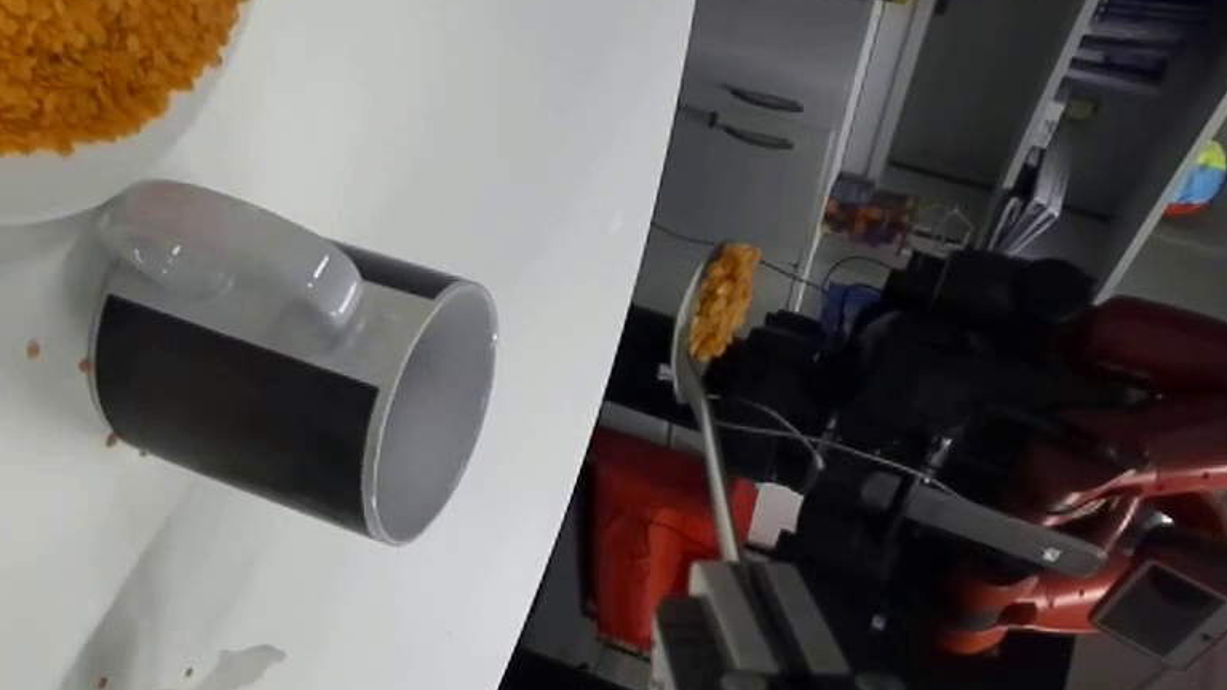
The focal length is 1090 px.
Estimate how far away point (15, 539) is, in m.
0.327
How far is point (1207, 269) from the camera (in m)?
2.792
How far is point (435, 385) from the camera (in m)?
0.377
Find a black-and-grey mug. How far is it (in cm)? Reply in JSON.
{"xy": [235, 404], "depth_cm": 31.8}
